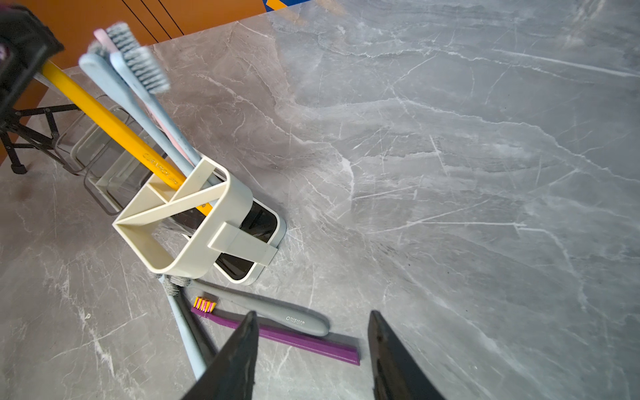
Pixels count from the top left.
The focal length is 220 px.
Q: How far to the side of the end effector does the purple toothbrush at <341, 352> lie? Give it in cm. Roughly is fine. Tell me briefly.
A: Something like 2 centimetres right.
Q: Am I to the right of the white holder at <218, 236>, meaning I should slide left? (yes/no)
A: Yes.
Q: How far does the camera sit from the yellow toothbrush at <107, 121>? Give it in cm. Roughly is fine. Tell me briefly.
A: Close to 14 centimetres.
Q: Would lining up on the yellow toothbrush at <107, 121> mean heading right? (yes/no)
A: No.
Q: How far forward until the jaws are level with the purple toothbrush at <341, 352>? Give it in cm. Roughly is fine. Tell me briefly.
A: About 6 centimetres, forward only.
